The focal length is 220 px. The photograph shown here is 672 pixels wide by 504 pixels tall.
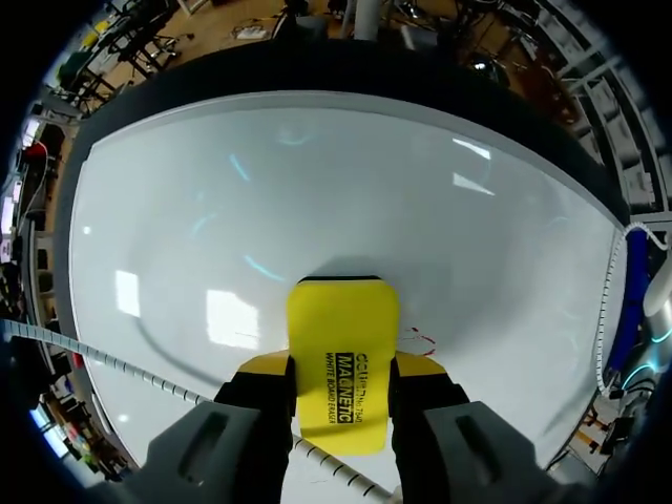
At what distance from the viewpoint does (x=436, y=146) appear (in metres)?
0.117

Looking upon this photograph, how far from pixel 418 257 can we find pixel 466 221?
0.040 metres

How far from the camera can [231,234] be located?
0.116 metres

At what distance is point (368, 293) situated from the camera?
92 millimetres

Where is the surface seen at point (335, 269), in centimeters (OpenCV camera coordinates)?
(-0.3, 0.7, 11.7)

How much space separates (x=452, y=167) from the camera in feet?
0.385

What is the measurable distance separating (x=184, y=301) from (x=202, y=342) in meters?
0.029

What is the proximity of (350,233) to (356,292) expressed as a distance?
37 millimetres

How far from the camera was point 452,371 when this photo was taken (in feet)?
0.394

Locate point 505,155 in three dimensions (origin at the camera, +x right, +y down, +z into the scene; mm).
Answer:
(121, -75, 118)

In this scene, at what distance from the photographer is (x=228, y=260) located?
0.381 feet

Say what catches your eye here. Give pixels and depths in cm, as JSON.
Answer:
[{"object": "whiteboard", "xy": [315, 179], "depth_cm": 11.6}, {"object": "yellow eraser", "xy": [342, 324], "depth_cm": 9.1}]

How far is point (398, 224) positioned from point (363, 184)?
2.9 centimetres

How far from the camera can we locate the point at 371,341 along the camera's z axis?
3.57 inches

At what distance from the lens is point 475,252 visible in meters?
0.119
